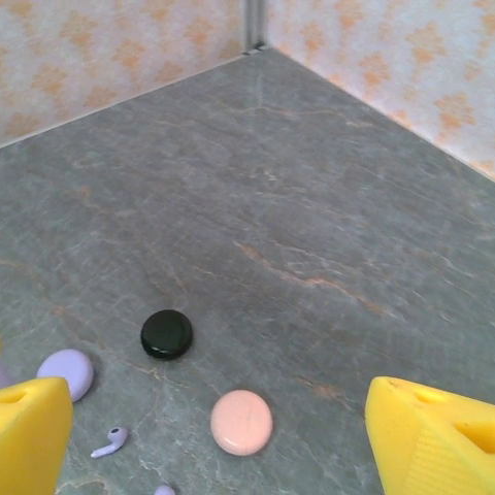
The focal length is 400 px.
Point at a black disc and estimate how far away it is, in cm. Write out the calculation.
Location: (165, 334)
Edge pixels: (140, 334), (193, 334)
Span in the image = 193 − 140 = 53 px
True span ≈ 4.8 cm
Distance from the camera = focal length × true span ÷ span in the image = 400 × 4.8 ÷ 53 = 36.2 cm
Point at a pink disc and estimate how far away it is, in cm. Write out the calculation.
Location: (241, 422)
Edge pixels: (210, 423), (272, 423)
Span in the image = 272 − 210 = 62 px
True span ≈ 4.9 cm
Distance from the camera = focal length × true span ÷ span in the image = 400 × 4.9 ÷ 62 = 31.6 cm
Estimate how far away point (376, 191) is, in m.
0.495
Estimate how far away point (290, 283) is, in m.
0.417
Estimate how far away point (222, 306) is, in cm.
40.6
